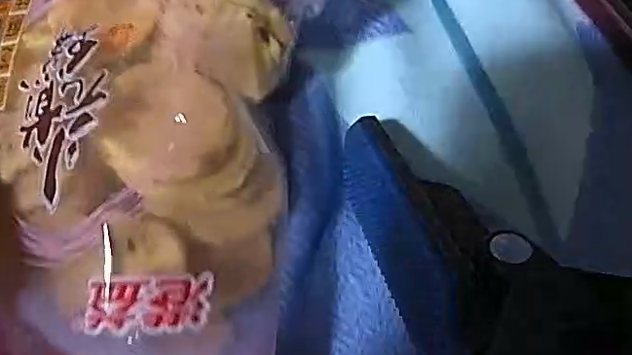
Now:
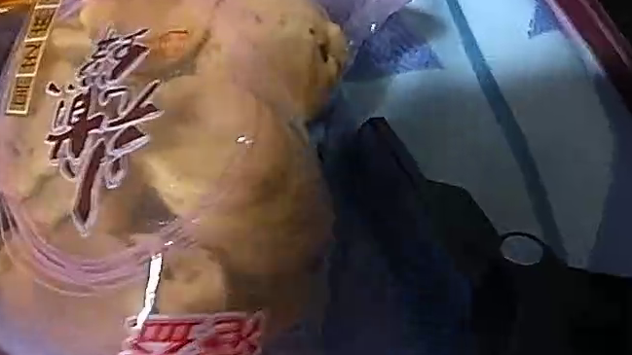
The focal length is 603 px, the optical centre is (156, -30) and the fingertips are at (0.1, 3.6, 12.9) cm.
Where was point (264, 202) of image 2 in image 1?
[211, 175]
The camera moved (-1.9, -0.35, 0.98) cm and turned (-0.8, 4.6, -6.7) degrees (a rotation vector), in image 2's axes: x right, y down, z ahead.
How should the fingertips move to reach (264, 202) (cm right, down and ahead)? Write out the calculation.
In image 1: (211, 175)
Lens distortion: large, but it mostly cancels out here
With the camera's turn undone = (211, 175) rotated by (0.8, -4.6, 6.7) degrees = (139, 167)
Parallax in x = 139 - 264 = -125 px
Pixels from centre = 139 - 156 = -17 px
Depth = (focal length * move right - pixels from centre * move ahead) / parallax = (603 * (-1.9) - (-17) * 0.98) / (-125) = (-1145.7 - (-16.66)) / (-125) = -1129.04 / (-125) = 9.0 cm
Right of the camera ~ 1.7 cm
Down from the camera ~ 3.7 cm
From the fingertips = (right, down, depth) - fingertips = (1.7, 3.7, 9.0) - (0.1, 3.6, 12.9) = (1.6, 0.1, -3.9) cm
Would the fingertips close on that exact spot? maybe
